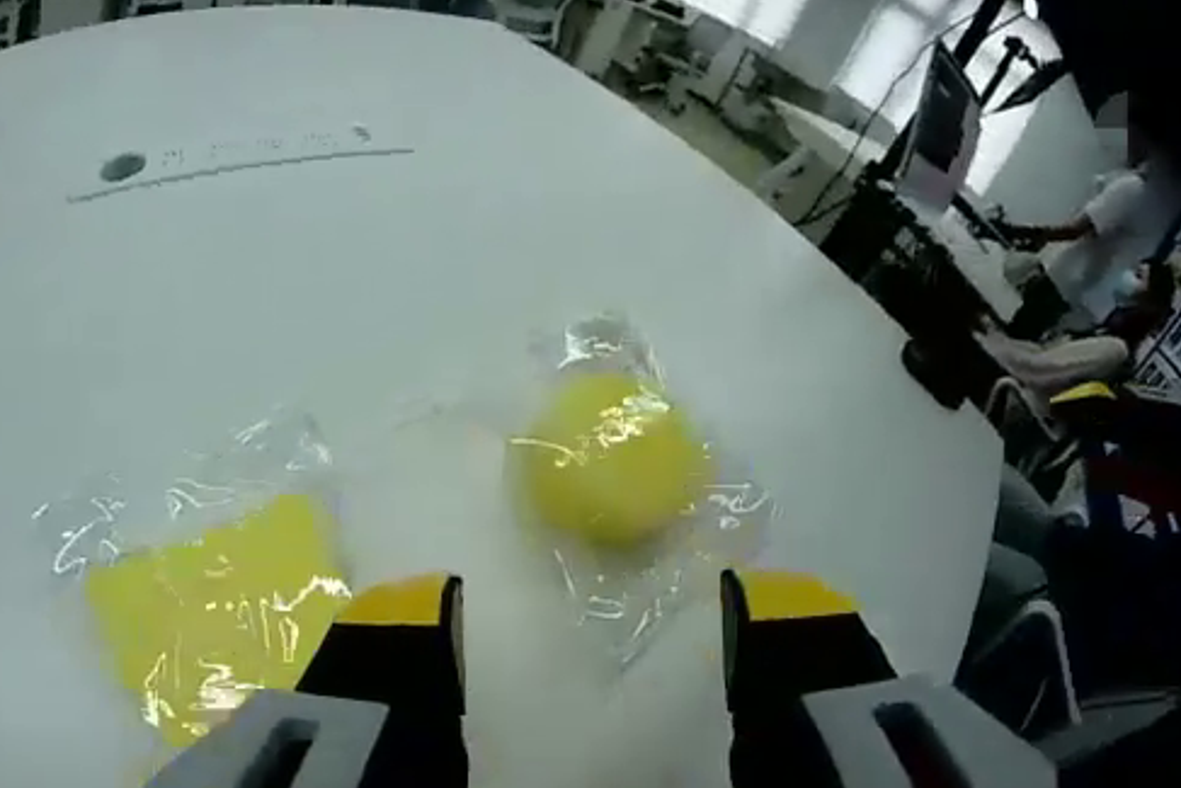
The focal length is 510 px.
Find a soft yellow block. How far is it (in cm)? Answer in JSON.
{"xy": [614, 466], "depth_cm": 20.2}
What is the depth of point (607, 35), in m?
3.520
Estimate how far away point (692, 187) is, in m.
0.579
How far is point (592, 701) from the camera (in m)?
0.162
